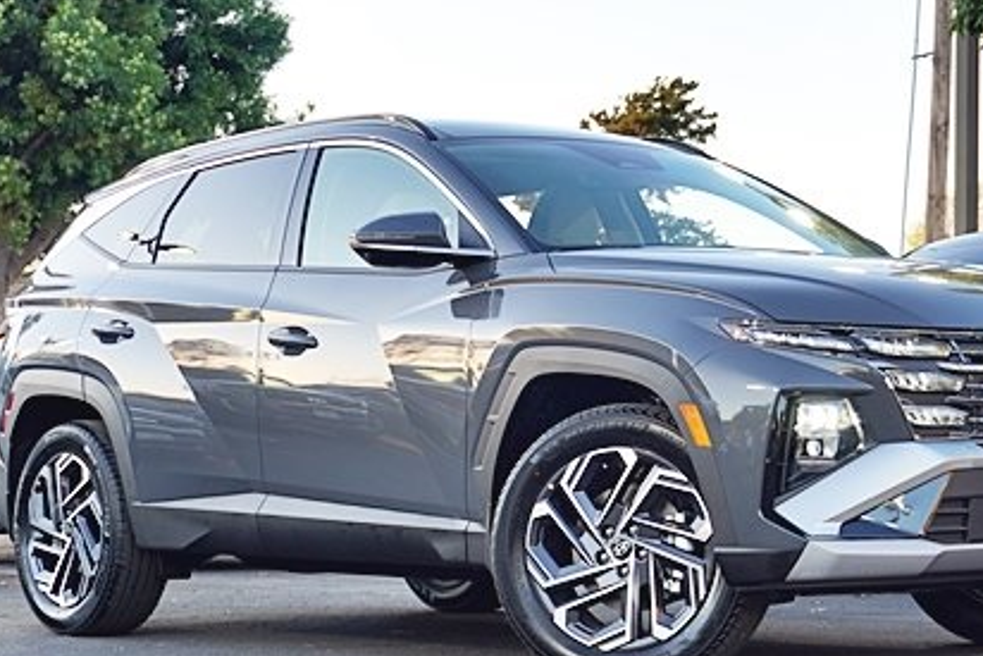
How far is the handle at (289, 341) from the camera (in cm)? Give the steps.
Edges: (268, 343), (317, 338)
Physical size ≈ 14.9 cm
Apparent size = sqrt((317 - 268)^2 + (343 - 338)^2) = 49 px
Focal length ≈ 2330 px
Distance = focal length * physical size / apparent size = 2330 * 14.9 / 49 = 708.5 cm
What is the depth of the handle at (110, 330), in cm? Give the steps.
Edges: (95, 337), (133, 326)
Physical size ≈ 13.2 cm
Apparent size = sqrt((133 - 95)^2 + (337 - 326)^2) = 40 px
Distance = focal length * physical size / apparent size = 2330 * 13.2 / 40 = 768.9 cm
